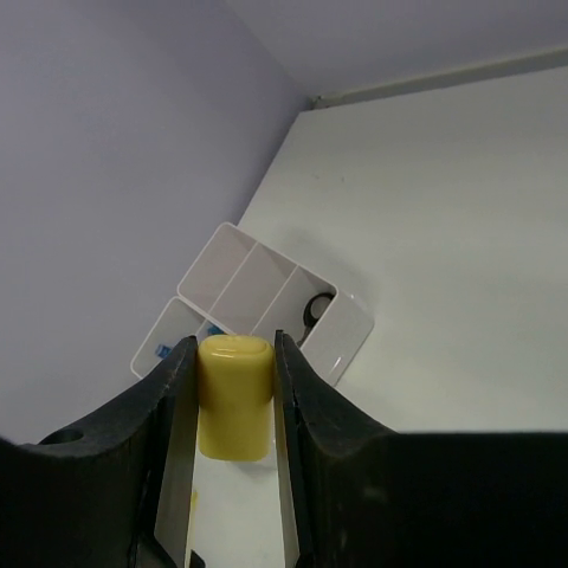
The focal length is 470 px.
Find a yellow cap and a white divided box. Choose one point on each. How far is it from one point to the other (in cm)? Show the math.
Yellow cap: pixel (234, 363), depth: about 13.4 cm
White divided box: pixel (243, 289), depth: about 49.0 cm
Gap in the image plane: about 2.1 cm
Depth gap = 49.0 - 13.4 = 35.6 cm
Distance = sqrt(gap in the image plane^2 + depth gap^2) = sqrt(2.1^2 + 35.6^2) = 35.7 cm
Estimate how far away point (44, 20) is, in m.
0.56
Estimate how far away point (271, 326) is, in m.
0.46
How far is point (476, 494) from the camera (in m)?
0.03
